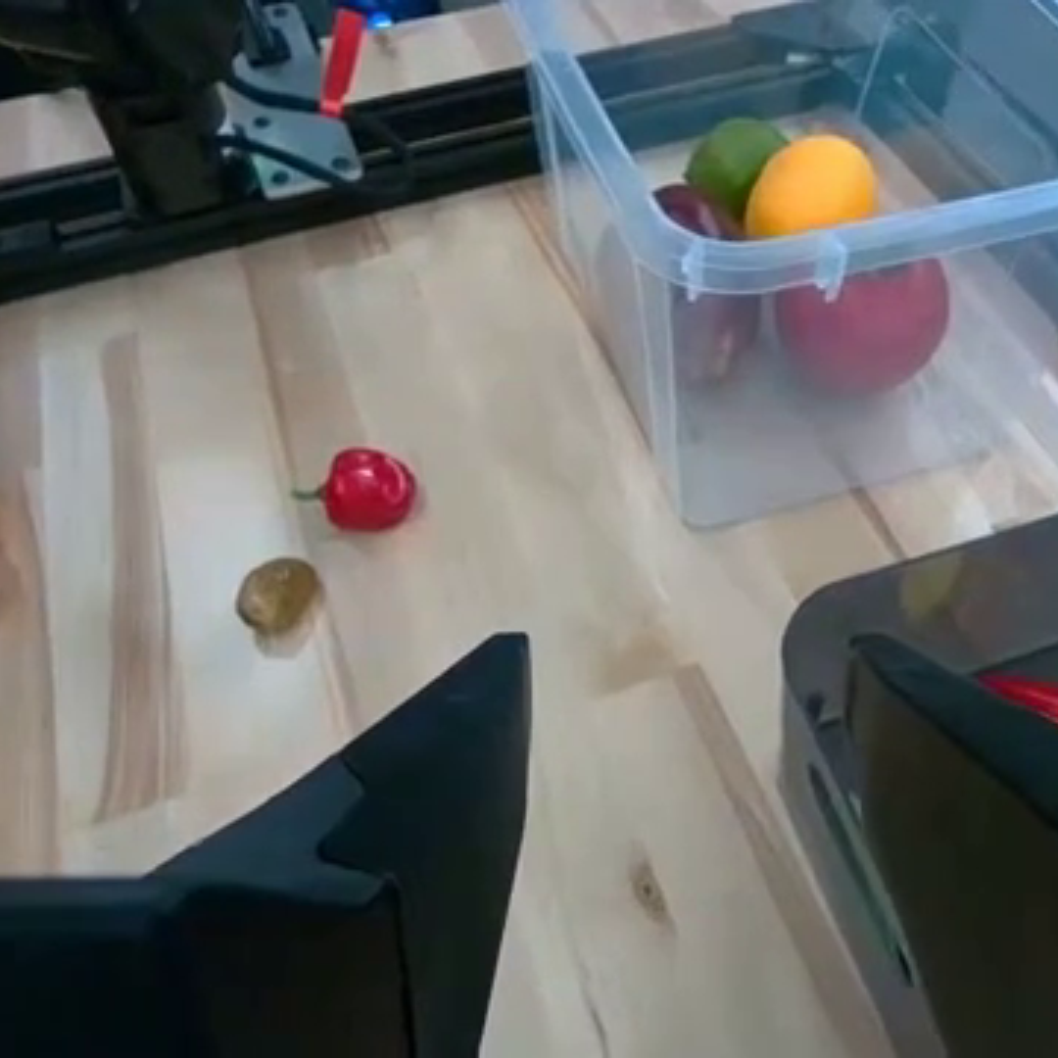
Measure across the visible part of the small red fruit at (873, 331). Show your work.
True size ≈ 5.2 cm
Endpoints: (789, 350), (947, 316)
Size in pixels = √((947 - 789)² + (350 - 316)²) = 162 px
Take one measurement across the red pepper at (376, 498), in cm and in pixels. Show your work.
True size ≈ 3.4 cm
Endpoints: (330, 467), (405, 519)
Size in pixels = √((405 - 330)² + (519 - 467)²) = 91 px
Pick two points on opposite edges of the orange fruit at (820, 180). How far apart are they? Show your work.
True size ≈ 5.6 cm
Endpoints: (752, 194), (873, 170)
Size in pixels = √((873 - 752)² + (194 - 170)²) = 123 px
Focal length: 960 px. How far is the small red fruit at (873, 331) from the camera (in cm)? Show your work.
Distance from the camera = focal length · true size / size in pixels = 960 · 5.2 / 162 = 30.8 cm
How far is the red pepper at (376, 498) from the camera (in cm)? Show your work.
Distance from the camera = focal length · true size / size in pixels = 960 · 3.4 / 91 = 35.9 cm
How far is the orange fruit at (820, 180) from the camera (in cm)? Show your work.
Distance from the camera = focal length · true size / size in pixels = 960 · 5.6 / 123 = 43.7 cm
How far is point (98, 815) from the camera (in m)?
0.313
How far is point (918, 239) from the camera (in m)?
0.253
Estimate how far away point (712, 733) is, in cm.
32.9
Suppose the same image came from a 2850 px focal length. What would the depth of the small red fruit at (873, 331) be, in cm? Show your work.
Distance from the camera = focal length · true size / size in pixels = 2850 · 5.2 / 162 = 91.5 cm
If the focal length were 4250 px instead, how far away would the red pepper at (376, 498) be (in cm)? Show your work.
Distance from the camera = focal length · true size / size in pixels = 4250 · 3.4 / 91 = 158.8 cm
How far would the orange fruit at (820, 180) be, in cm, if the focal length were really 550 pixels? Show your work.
Distance from the camera = focal length · true size / size in pixels = 550 · 5.6 / 123 = 25.0 cm
